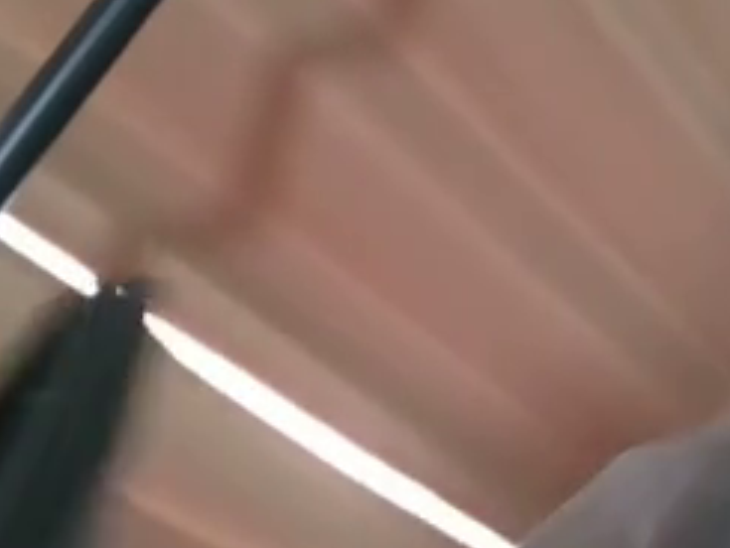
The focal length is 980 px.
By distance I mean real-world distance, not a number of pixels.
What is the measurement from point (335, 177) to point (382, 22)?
0.366 feet

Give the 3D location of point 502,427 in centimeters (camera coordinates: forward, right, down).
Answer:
(79.3, 11.4, 12.7)

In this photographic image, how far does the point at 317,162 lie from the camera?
68.4cm

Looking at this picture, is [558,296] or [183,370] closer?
[183,370]

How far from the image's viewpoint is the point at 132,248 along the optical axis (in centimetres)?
59.8

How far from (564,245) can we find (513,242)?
53 mm

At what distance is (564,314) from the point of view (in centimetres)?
81.7

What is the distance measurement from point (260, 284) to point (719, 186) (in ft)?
1.473

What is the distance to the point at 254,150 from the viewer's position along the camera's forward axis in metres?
0.665

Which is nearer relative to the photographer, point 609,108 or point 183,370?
point 183,370

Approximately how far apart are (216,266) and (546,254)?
11.39 inches

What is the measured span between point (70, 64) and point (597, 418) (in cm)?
59.3

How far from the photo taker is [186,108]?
0.635 m

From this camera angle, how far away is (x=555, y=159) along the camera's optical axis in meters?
0.782

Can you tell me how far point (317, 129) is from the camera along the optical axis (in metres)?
0.677

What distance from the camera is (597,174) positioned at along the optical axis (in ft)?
2.640

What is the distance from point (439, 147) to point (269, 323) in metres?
0.187

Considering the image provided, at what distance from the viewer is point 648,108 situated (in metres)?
0.817

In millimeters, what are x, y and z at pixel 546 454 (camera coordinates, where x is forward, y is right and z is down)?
(824, 158, 155)

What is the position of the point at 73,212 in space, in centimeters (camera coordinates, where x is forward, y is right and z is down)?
(57.7, -17.0, -3.6)
